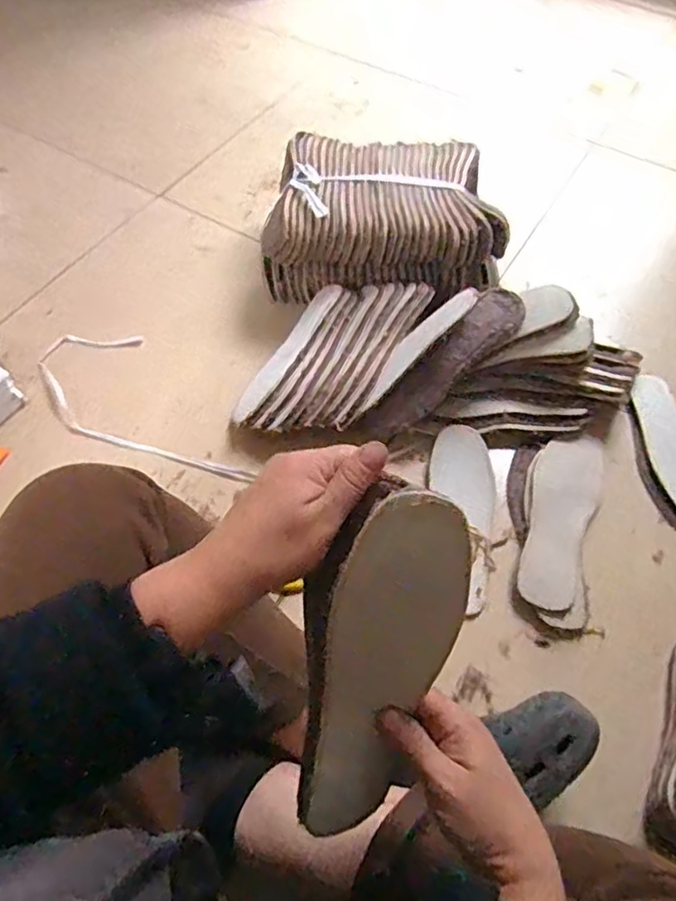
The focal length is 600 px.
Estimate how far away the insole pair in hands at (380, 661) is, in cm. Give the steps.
Edges: (436, 493), (301, 823)
Actual size ~ 21.4 cm
Apparent size = sqrt((436 - 301)**2 + (823 - 493)**2) = 357 px
Distance = focal length * actual size / apparent size = 600 * 21.4 / 357 = 36.0 cm
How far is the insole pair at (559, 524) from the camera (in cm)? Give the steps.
Edges: (577, 438), (554, 629)
Actual size ~ 24.2 cm
Apparent size = sqrt((577 - 554)**2 + (629 - 438)**2) = 192 px
Distance = focal length * actual size / apparent size = 600 * 24.2 / 192 = 75.6 cm
